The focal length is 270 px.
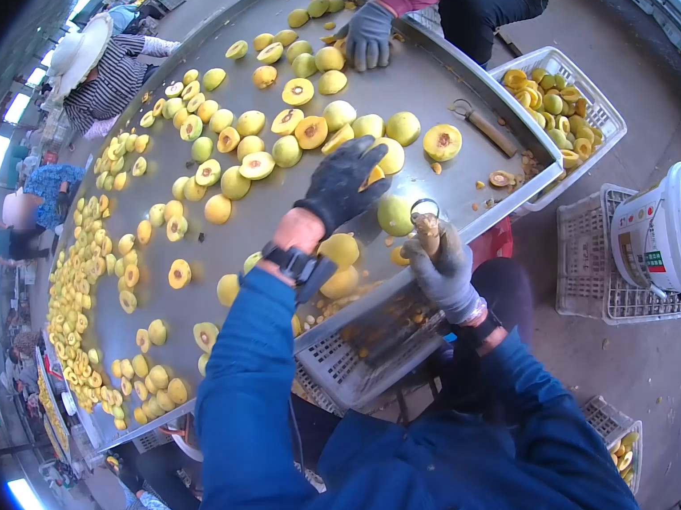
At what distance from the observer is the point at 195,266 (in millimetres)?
560

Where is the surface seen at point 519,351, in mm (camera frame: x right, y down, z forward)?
(236, 128, 291)

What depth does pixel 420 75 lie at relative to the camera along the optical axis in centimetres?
51.0

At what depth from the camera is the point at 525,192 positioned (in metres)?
0.331

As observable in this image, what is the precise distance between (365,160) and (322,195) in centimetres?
7.5

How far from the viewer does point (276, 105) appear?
1.786 ft

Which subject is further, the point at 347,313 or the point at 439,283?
the point at 347,313

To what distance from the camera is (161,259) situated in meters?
0.613

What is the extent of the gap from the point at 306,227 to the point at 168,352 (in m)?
0.575

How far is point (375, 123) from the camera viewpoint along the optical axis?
437 mm

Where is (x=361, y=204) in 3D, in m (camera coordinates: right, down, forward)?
(0.027, -0.065, 0.353)

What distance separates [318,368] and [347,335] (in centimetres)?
24.9

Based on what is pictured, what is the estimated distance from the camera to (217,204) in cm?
52.2

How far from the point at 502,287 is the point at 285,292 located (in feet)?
1.071

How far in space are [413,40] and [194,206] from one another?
24.71 inches

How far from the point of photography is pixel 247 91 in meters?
0.584

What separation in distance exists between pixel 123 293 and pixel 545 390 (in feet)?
3.154

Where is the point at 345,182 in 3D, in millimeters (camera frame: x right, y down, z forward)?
(5, -89, 330)

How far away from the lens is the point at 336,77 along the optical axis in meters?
0.469
